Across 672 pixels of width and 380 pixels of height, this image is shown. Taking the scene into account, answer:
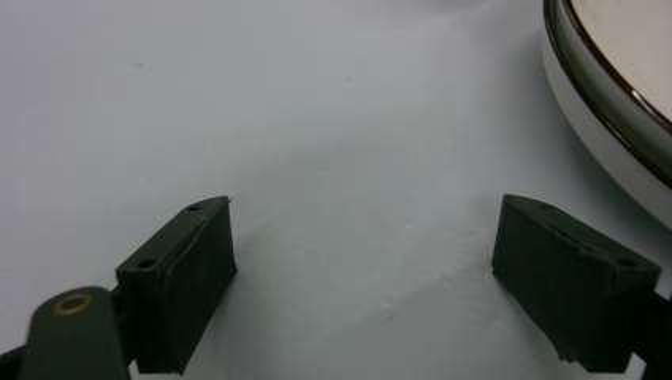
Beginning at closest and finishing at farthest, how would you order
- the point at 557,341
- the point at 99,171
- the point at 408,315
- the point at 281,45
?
the point at 557,341
the point at 408,315
the point at 99,171
the point at 281,45

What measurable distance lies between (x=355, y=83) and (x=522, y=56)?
0.073 m

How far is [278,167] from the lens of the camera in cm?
12.1

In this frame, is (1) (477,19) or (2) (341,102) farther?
(1) (477,19)

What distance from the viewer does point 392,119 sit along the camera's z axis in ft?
0.427

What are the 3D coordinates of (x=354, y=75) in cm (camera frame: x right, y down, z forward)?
(0.7, -4.8, 14.2)

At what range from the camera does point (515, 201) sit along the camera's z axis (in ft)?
0.269

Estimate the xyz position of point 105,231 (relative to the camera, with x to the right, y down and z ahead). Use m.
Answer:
(-0.075, 0.014, 0.111)

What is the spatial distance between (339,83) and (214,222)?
0.084 meters

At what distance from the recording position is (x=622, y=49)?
127 millimetres

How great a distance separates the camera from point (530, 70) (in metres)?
0.142

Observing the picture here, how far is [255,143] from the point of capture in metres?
0.127

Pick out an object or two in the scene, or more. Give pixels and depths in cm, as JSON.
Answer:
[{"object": "white cloth", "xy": [317, 119], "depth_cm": 13.1}]

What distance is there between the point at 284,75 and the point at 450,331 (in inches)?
4.45

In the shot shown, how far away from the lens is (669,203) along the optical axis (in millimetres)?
78

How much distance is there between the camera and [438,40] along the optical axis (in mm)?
152

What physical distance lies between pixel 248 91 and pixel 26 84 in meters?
0.096

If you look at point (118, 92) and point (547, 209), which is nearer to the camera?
point (547, 209)
